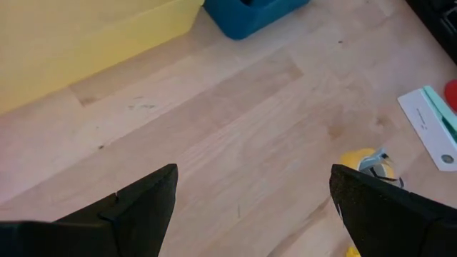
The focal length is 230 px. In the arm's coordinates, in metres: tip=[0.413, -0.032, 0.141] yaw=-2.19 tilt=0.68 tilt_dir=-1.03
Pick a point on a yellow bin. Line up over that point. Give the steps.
Yellow bin: pixel (40, 38)
Where the gripper would land: (197, 184)
Offset right in the picture ≈ -0.169 m
Offset up in the picture ≈ 0.146 m
Picture right, in the arm's axes = (cos(yaw), sin(yaw)) = (cos(-2.19), sin(-2.19)) = (-0.580, -0.814)
Picture up, in the arm's axes = (-sin(yaw), cos(yaw)) = (0.814, -0.580)
Move = offset right * picture right + offset up * picture up = -0.169 * (-0.580, -0.814) + 0.146 * (0.814, -0.580) = (0.217, 0.053) m
Goal = tip + move = (0.413, -0.032) + (0.217, 0.053) = (0.630, 0.021) m
Length of the move = sqrt(0.217^2 + 0.053^2) = 0.223 m
Lined up before moving (within 0.02 m)? 0.223 >= 0.02, so no
